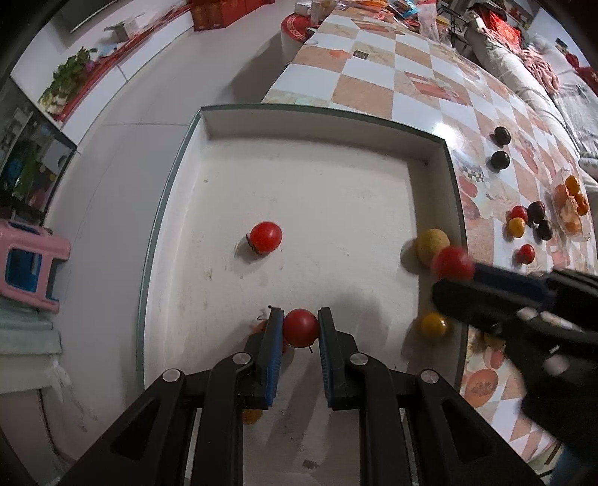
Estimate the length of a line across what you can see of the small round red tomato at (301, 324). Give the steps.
True size ≈ 2.0 cm
Edge pixels: (301, 308), (301, 348)
Apparent size = 348 - 308 = 40 px
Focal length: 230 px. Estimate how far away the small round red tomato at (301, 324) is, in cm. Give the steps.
Distance from the camera = focal length * true size / apparent size = 230 * 2.0 / 40 = 11.5 cm
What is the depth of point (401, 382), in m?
0.07
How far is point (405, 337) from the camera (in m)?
0.15
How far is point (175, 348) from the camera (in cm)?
13.7
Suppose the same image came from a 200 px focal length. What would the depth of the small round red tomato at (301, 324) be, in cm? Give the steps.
Distance from the camera = focal length * true size / apparent size = 200 * 2.0 / 40 = 10.0 cm
